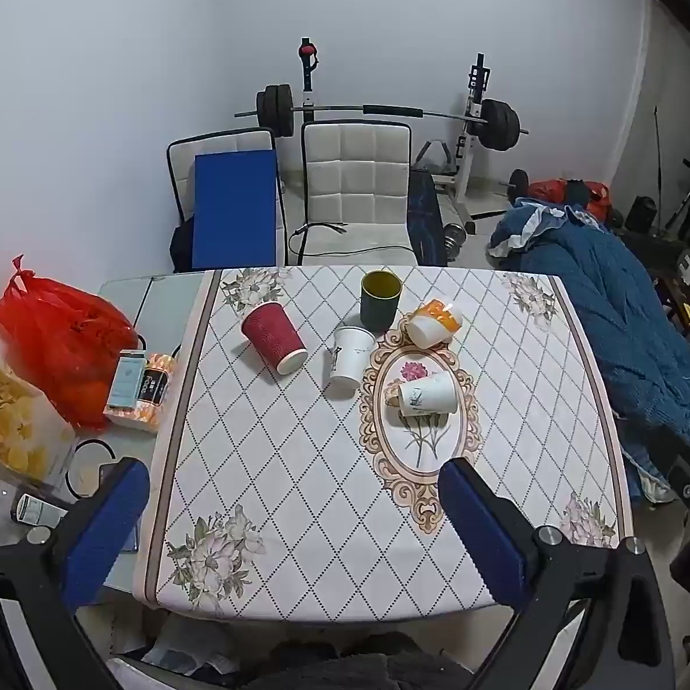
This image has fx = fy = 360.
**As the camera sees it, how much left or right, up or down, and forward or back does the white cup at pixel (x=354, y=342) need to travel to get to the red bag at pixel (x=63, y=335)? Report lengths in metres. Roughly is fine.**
left 0.51 m, then up 0.01 m, then back 0.06 m

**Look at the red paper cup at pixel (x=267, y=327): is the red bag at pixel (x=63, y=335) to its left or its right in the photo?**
left

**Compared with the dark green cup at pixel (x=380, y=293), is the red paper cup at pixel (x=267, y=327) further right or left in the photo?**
left

